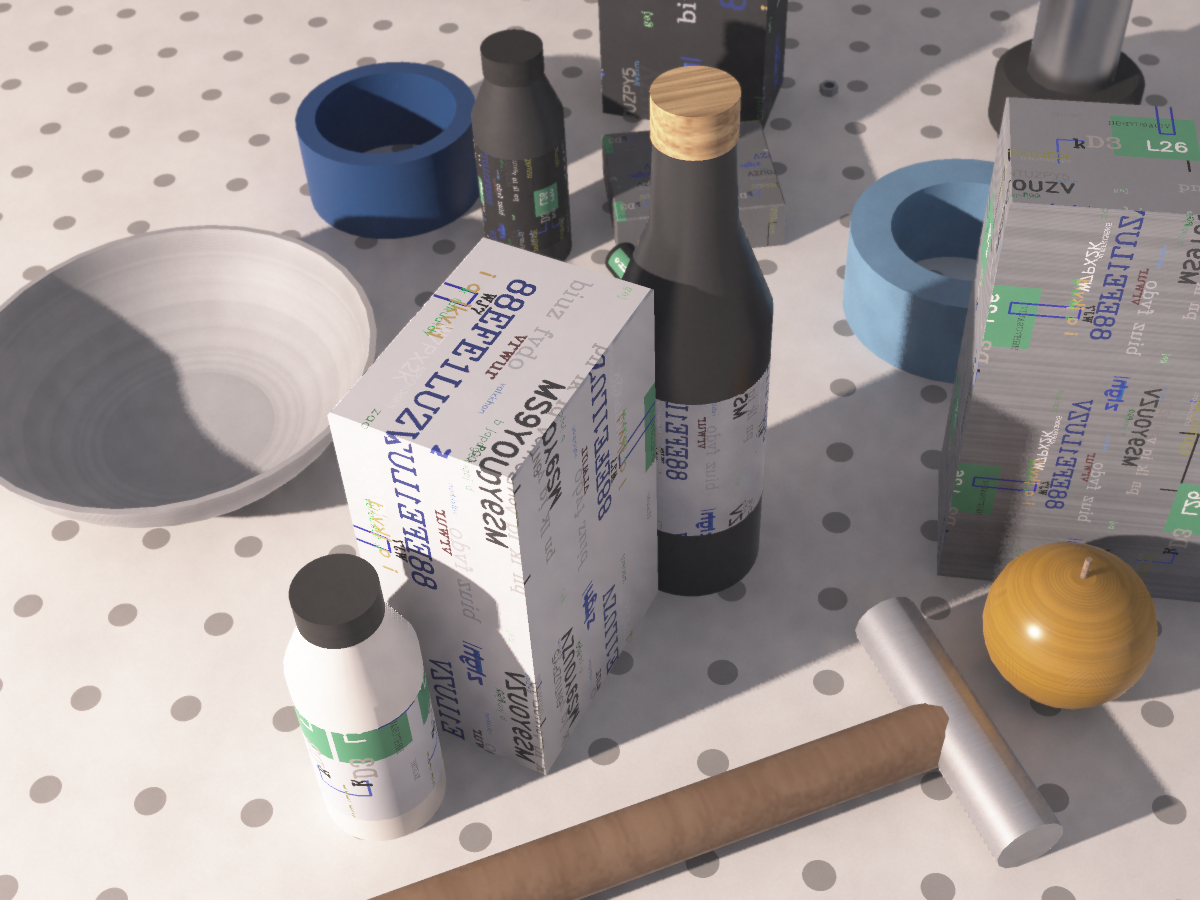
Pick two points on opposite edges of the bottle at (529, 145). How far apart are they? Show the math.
Actual size ≈ 4.4 cm
Edges: (475, 149), (565, 143)
Apparent size = √((565 - 475)² + (149 - 143)²) = 90 px
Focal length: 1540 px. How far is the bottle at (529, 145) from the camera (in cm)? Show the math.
Depth = focal length × actual size / apparent size = 1540 × 4.4 / 90 = 75.3 cm
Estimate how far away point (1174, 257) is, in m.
0.517
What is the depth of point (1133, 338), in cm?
54.5
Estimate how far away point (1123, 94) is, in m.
0.834
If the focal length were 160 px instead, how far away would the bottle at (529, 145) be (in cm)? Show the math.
Depth = focal length × actual size / apparent size = 160 × 4.4 / 90 = 7.8 cm
